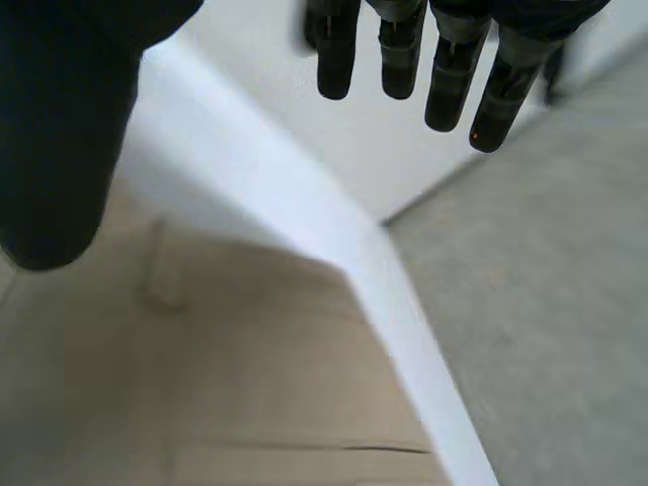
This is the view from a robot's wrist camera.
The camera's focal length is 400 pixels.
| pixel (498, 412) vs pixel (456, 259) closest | Pixel (498, 412). |
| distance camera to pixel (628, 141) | 25.1 inches. |
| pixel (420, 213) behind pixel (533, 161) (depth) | 4.8 inches. |
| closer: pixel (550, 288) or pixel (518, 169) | Pixel (550, 288). |
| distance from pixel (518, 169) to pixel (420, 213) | 8.2 inches. |
